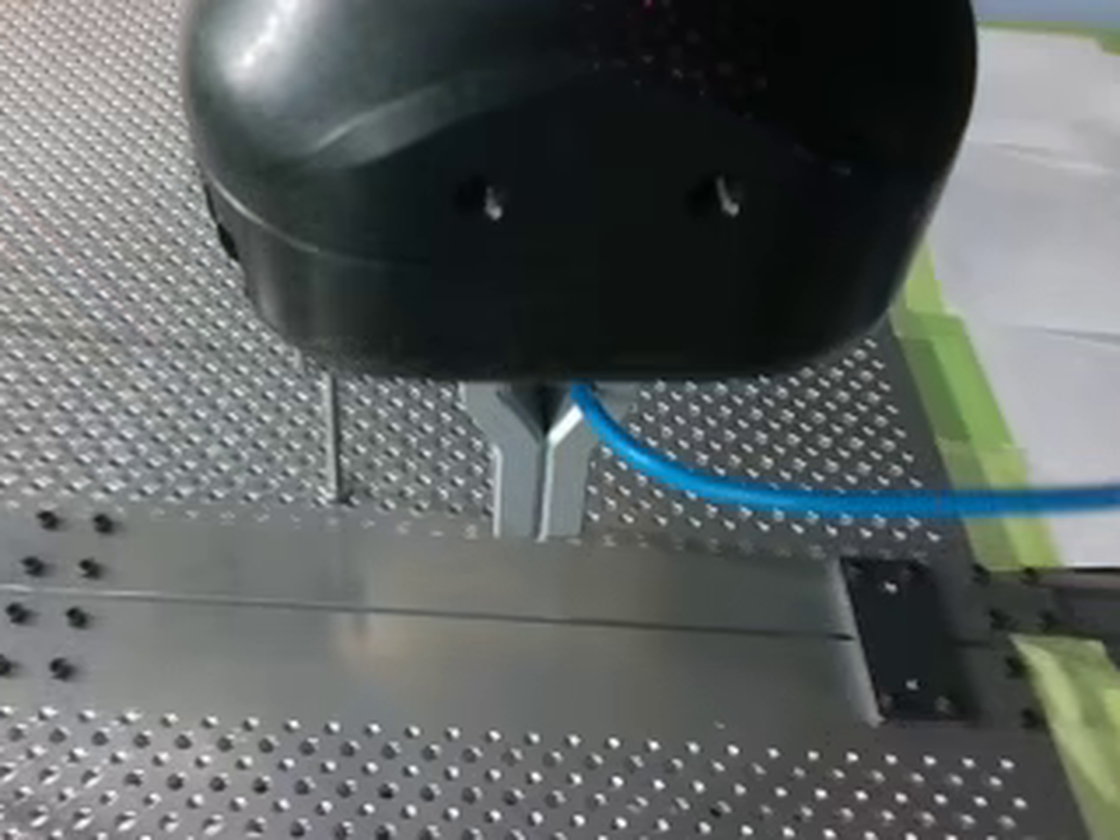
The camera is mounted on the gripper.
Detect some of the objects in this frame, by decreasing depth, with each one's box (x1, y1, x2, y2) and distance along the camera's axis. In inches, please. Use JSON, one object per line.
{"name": "thin metal rod", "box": [322, 371, 346, 504], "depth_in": 24.2}
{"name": "black rectangular bracket", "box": [840, 560, 976, 721], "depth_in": 23.2}

